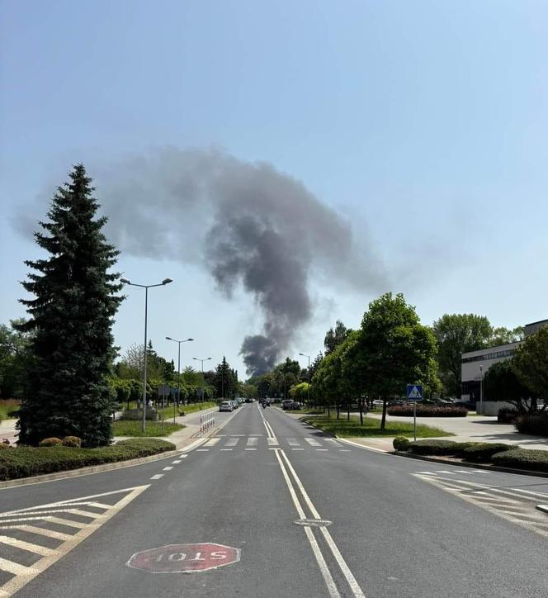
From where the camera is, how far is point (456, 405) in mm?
76750

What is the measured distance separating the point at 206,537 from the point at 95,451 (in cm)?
1166

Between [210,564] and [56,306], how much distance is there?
64.2 ft

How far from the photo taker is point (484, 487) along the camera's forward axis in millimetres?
13375

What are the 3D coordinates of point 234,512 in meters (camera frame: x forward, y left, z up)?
(9.77, 0.69, -3.74)

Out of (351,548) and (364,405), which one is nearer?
(351,548)

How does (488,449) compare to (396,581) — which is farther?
(488,449)

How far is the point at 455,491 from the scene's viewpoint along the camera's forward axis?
41.5 feet

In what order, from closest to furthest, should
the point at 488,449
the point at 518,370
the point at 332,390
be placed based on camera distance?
the point at 488,449, the point at 518,370, the point at 332,390

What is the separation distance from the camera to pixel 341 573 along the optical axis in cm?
607

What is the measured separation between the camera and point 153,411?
4950 centimetres

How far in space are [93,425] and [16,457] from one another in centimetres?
932

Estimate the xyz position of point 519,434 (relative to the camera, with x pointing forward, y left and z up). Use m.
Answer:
(36.53, -16.10, -8.85)

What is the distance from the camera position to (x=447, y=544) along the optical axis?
7477mm

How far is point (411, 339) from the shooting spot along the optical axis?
37875 mm

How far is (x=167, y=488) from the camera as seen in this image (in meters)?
13.0

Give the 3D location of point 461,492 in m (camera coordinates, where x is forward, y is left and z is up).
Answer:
(12.51, -4.21, -4.34)

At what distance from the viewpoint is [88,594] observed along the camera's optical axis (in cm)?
547

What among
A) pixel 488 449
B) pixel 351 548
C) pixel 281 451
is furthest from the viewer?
pixel 281 451

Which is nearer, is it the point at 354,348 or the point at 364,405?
the point at 354,348

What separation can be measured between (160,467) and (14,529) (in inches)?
384

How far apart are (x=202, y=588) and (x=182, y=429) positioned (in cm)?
3652

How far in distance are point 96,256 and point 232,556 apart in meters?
20.7
